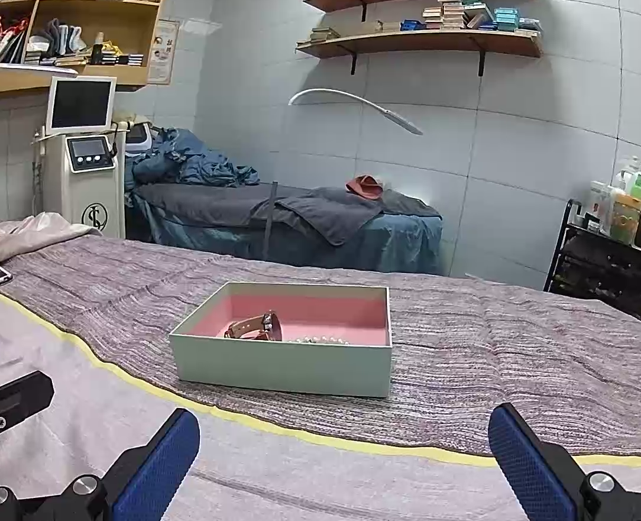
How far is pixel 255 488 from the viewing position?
18.6 centimetres

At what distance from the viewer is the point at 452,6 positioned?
3.680 ft

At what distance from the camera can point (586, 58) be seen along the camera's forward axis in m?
0.95

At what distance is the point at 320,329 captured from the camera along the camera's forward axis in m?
0.41

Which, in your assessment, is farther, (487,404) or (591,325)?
(591,325)

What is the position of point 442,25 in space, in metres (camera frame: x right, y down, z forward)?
(0.460, -0.964, 1.173)

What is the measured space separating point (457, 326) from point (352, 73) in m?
1.67

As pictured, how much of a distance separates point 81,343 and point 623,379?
0.62m

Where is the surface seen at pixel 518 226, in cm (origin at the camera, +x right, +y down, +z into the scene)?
(77.6, -15.2, 127.8)

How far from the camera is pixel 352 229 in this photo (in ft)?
3.36

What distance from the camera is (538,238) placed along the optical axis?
1.23 metres

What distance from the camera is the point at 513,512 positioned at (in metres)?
0.15

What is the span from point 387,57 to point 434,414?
1.72 m

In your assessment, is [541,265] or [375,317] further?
[541,265]

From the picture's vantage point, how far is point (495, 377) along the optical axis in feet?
0.98

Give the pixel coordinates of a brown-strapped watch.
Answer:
[257, 326]

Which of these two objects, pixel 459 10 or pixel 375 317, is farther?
pixel 459 10

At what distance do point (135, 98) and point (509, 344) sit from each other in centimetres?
288.3
